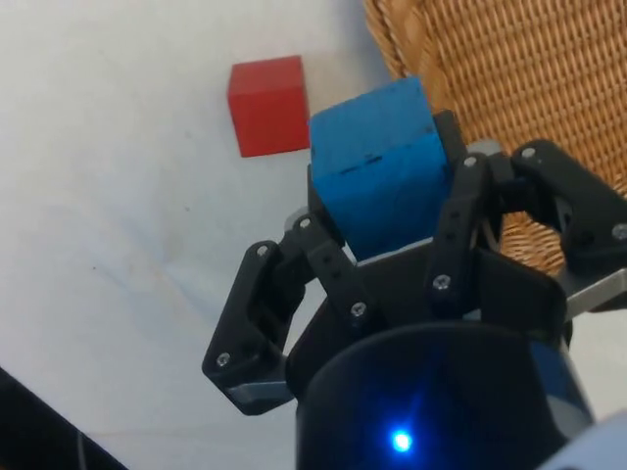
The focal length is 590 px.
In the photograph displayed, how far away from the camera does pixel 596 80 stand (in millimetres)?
424

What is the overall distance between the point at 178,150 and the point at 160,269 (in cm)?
12.8

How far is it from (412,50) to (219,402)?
45.4 cm

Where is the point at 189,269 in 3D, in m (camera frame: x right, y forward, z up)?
(-0.115, 0.544, -0.022)

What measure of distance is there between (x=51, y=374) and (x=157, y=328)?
0.141 meters

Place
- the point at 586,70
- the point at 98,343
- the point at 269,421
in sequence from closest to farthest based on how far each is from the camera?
the point at 586,70, the point at 98,343, the point at 269,421

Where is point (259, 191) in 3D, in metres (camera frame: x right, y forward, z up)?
(-0.047, 0.492, 0.045)

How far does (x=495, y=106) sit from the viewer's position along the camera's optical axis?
433 millimetres

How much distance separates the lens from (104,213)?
503mm

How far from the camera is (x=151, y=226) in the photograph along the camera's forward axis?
1.683ft

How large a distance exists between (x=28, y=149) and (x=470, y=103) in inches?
13.23

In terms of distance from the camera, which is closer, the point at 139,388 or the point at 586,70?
the point at 586,70

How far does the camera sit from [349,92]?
0.438 meters

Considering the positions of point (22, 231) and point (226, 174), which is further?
point (22, 231)

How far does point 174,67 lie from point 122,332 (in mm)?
289

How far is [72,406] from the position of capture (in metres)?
0.674

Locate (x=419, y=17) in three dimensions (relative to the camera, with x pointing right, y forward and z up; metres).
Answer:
(0.068, 0.389, 0.148)

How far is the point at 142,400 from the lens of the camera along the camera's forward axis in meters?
0.667

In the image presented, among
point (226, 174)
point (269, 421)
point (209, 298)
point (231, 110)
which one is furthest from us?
point (269, 421)

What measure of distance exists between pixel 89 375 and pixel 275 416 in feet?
0.688

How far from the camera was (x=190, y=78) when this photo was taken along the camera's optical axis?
42.9cm

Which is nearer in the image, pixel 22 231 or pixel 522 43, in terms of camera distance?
pixel 522 43

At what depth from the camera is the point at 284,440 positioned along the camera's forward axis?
2.366ft
